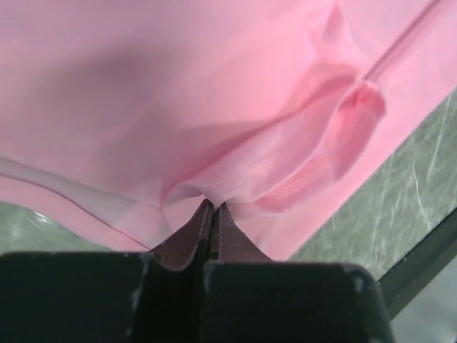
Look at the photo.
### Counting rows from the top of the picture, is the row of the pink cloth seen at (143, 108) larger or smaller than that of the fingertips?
smaller

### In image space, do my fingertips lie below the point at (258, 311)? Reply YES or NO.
NO

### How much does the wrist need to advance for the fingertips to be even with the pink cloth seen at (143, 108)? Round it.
4cm

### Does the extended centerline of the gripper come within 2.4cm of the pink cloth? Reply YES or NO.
NO

